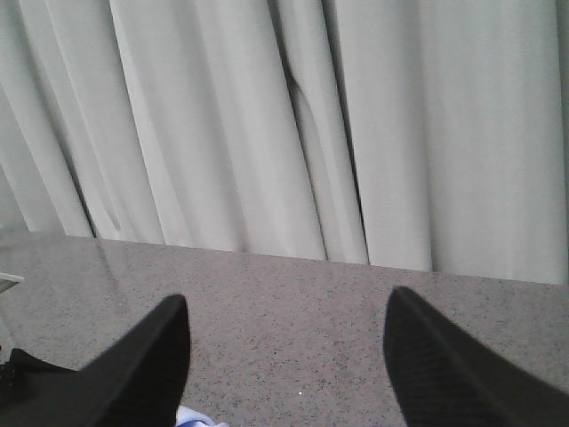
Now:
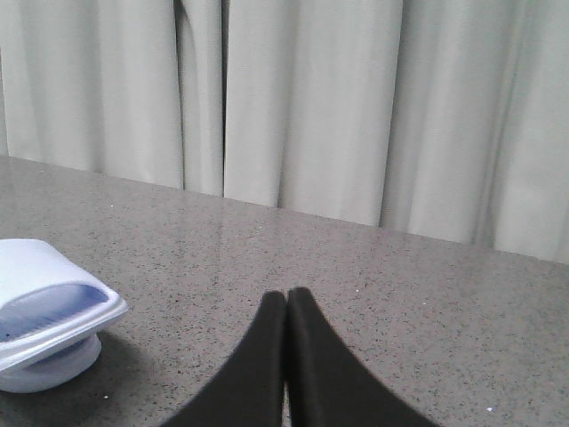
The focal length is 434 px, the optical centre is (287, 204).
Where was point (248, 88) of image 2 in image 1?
[378, 151]
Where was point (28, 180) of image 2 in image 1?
[185, 273]
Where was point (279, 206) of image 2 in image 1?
[436, 271]
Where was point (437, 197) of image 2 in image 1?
out of view
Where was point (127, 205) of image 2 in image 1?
[277, 292]
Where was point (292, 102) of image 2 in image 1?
[431, 153]
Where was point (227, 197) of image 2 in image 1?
[374, 264]
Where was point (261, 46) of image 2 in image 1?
[386, 105]
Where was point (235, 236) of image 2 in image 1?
hidden
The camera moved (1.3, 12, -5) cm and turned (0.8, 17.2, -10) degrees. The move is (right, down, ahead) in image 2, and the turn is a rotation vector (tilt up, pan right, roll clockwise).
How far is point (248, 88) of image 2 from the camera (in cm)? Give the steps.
Match in image 1: (378, 151)
Lens distortion: small
Without the rotation = (378, 151) rotated by (-0.8, -17.2, 10) degrees = (254, 163)
Parallax in y = 163 - 88 = 75 px
Pixels from centre = 163 - 204 = -41 px
Depth = (focal length · move down - pixels from centre · move ahead) / parallax = (434 · 12 - (-41) · (-5)) / 75 = (5208 - 205) / 75 = 5003 / 75 = 66.7 cm
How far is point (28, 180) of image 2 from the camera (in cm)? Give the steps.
Match in image 1: (185, 273)
Lens distortion: small
Without the rotation = (185, 273) rotated by (-0.8, -17.2, 10) degrees = (19, 255)
Parallax in y = 255 - 180 = 75 px
Pixels from centre = 255 - 204 = 51 px
Depth = (focal length · move down - pixels from centre · move ahead) / parallax = (434 · 12 - 51 · (-5)) / 75 = (5208 - (-255)) / 75 = 5463 / 75 = 72.8 cm
